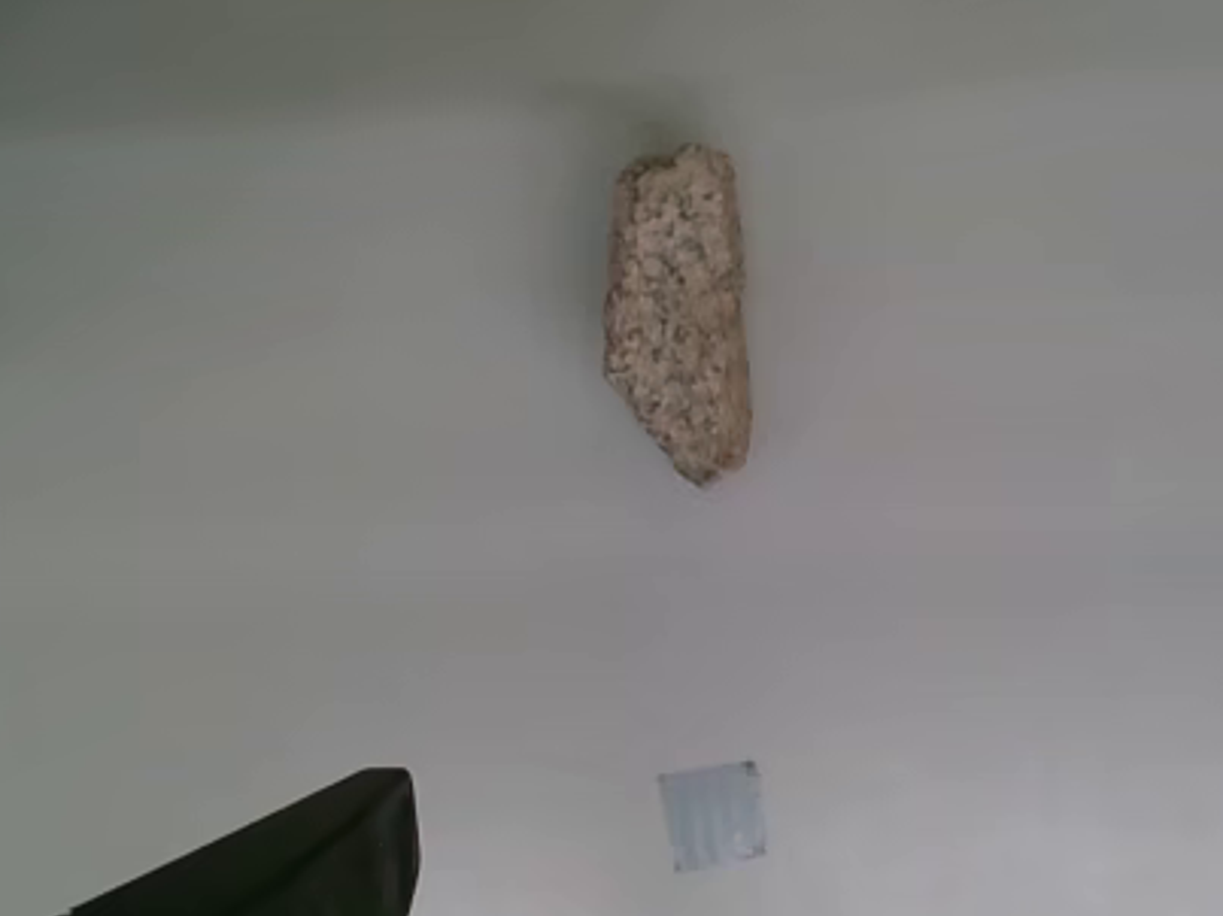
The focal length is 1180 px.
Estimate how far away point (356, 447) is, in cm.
26.7
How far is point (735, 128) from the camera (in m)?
0.262
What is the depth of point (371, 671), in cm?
27.6
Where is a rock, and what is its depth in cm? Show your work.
Pixel: (678, 353)
Endpoints: (666, 160), (682, 472)
Span in the image = √((682 - 666)² + (472 - 160)²) = 312 px
True span ≈ 6.3 cm
Depth = focal length · true span / span in the image = 1180 · 6.3 / 312 = 23.8 cm
